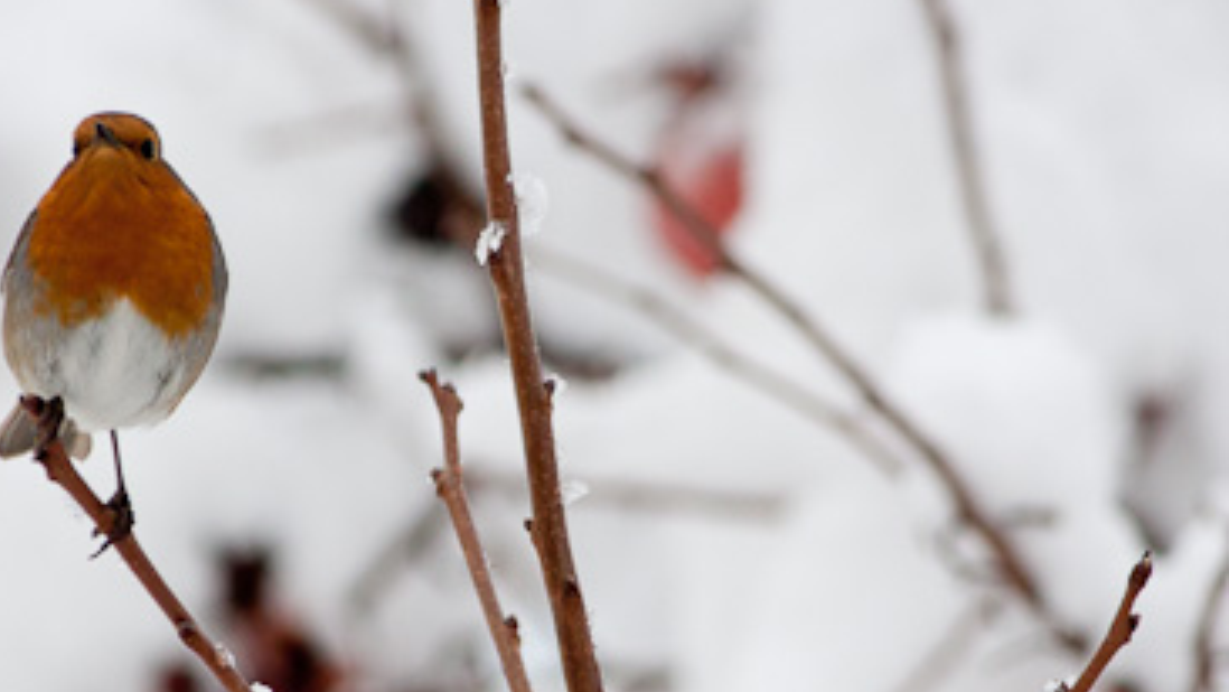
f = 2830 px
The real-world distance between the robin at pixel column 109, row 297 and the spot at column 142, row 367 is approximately 0.025 m.
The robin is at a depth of 0.809 m.
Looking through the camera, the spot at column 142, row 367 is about 0.800 m away.
